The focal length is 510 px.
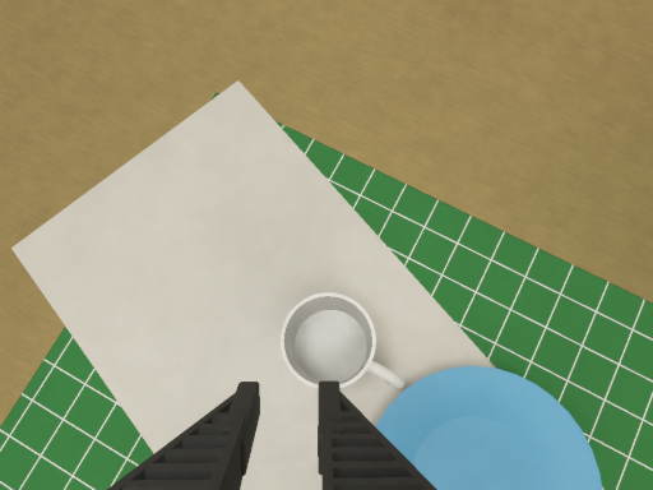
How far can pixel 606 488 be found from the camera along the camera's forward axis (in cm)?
48.6

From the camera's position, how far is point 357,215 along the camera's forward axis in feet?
1.829

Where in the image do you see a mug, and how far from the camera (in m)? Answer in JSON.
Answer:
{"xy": [332, 342], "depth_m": 0.521}

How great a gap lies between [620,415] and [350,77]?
125.4 centimetres

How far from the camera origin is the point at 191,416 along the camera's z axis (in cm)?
51.2

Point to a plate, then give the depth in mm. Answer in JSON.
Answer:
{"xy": [489, 433], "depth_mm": 496}

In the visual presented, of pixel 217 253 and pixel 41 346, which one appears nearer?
pixel 217 253

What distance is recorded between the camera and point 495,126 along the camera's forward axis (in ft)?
4.879

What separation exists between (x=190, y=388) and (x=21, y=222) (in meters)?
1.208

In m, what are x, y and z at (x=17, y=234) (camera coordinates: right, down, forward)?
(-0.874, -0.031, 1.450)

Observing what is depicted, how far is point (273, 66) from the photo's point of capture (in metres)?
1.555

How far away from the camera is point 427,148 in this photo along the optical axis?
58.14 inches

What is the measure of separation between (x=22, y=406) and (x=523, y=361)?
20.03 inches

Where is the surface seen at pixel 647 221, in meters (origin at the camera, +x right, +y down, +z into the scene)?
(0.880, -0.065, 1.407)

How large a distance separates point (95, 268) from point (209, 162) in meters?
0.169

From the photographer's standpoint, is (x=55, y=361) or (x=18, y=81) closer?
(x=55, y=361)

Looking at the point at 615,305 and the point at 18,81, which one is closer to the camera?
the point at 615,305

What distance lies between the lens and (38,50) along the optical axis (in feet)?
5.225

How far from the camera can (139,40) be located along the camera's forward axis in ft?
5.221
